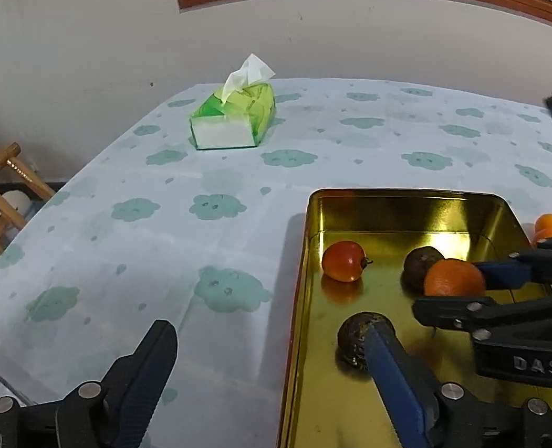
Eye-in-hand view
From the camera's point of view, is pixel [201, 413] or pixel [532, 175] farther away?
Pixel [532, 175].

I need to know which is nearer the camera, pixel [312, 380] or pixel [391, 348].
Pixel [391, 348].

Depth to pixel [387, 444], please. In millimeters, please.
149 mm.

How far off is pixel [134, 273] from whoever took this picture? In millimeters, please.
279 mm.

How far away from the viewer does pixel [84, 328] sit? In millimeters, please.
233 mm.

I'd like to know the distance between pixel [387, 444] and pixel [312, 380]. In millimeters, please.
65 mm.

